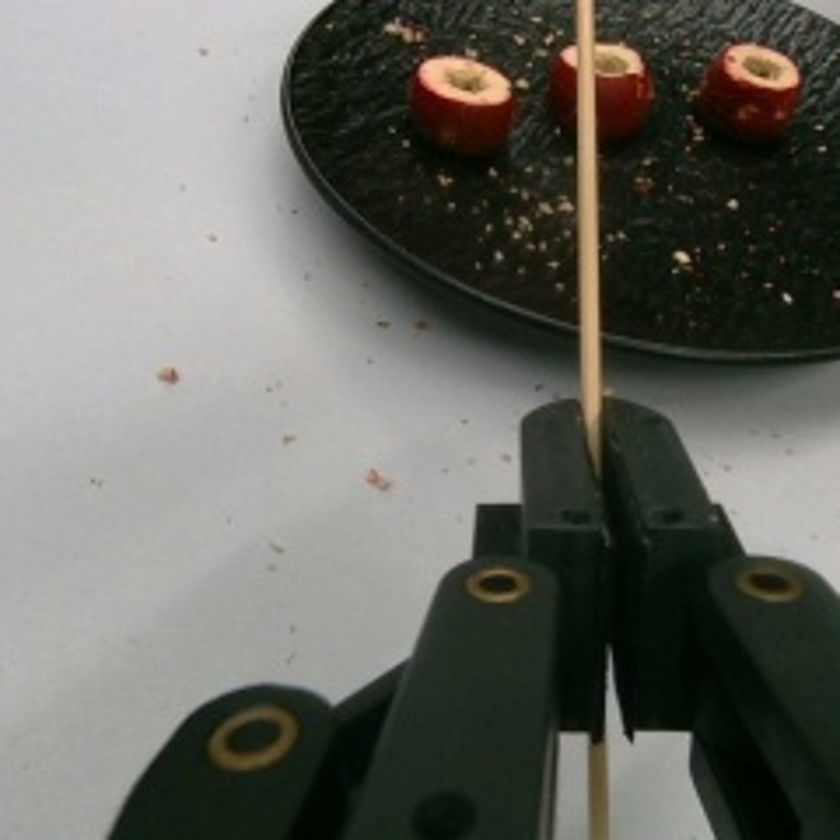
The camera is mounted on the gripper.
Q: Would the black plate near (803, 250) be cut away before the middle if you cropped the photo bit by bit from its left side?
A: no
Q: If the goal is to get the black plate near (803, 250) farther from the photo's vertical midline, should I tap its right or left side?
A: left
